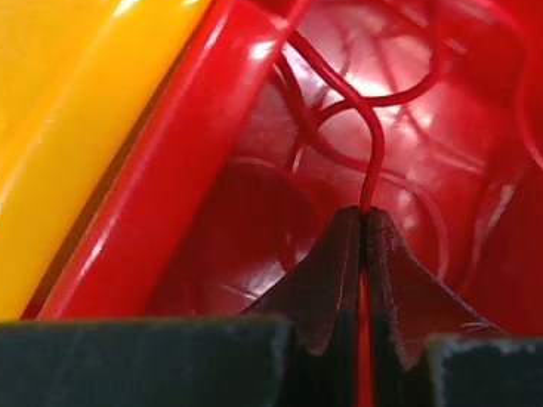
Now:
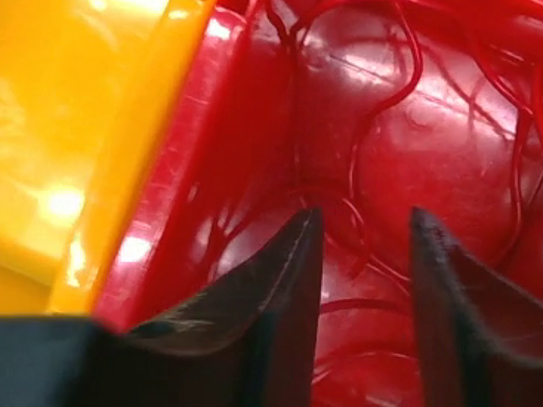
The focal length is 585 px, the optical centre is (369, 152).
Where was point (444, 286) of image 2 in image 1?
on the gripper
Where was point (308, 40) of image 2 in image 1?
hidden
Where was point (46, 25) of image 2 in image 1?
out of view
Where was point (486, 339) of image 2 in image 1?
on the gripper
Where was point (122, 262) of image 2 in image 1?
out of view
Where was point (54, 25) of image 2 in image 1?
out of view
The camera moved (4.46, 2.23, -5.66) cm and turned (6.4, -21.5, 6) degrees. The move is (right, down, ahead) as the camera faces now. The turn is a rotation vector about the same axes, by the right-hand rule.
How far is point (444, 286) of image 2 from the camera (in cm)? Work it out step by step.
In image 1: it moves with the camera, so can't triangulate
Depth ≈ 9.2 cm
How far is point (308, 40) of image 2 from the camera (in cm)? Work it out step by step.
In image 1: hidden, so can't triangulate
Depth ≈ 20.7 cm
